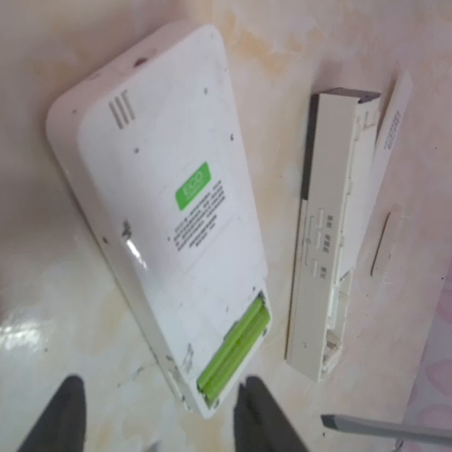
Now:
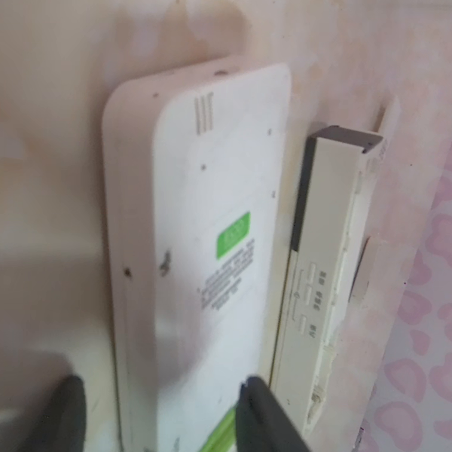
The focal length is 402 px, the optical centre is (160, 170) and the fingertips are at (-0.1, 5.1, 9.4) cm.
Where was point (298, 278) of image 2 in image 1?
[309, 225]
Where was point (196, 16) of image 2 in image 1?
out of view
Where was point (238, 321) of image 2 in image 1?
[225, 247]
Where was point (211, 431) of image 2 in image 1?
[227, 333]
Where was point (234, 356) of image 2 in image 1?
[232, 271]
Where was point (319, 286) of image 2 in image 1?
[327, 229]
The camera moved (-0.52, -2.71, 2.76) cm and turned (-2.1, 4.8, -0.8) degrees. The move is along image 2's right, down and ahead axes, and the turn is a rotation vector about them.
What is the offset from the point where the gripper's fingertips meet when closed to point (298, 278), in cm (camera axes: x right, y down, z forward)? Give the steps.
Same point in image 1: (309, 225)
Lens distortion: small
Without the rotation = (309, 225) rotated by (2.1, -4.8, 0.8) degrees = (271, 211)
Parallax in y = 211 − 278 = -67 px
Pixels from centre = 211 − 170 = 41 px
Depth = (focal length × move down − pixels from centre × move ahead) / parallax = (402 × (-2.71) − 41 × 2.76) / (-67) = (-1089.42 − 113.16) / (-67) = -1202.58 / (-67) = 17.9 cm
Right of the camera ≈ 6.2 cm
Down from the camera ≈ 4.5 cm
Offset = (right, down, depth) − fingertips = (6.2, 4.5, 17.9) − (-0.1, 5.1, 9.4) = (6.3, -0.6, 8.5) cm
Would the fingertips close on that exact spot? no
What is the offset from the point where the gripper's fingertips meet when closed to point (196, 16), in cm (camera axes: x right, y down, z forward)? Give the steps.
Same point in image 1: out of view, so can't triangulate
Depth ≈ 9.7 cm
Right of the camera ≈ 0.9 cm
Down from the camera ≈ -3.5 cm
Offset = (right, down, depth) − fingertips = (0.9, -3.5, 9.7) − (-0.1, 5.1, 9.4) = (1.0, -8.6, 0.3) cm
Would the fingertips close on that exact spot? no
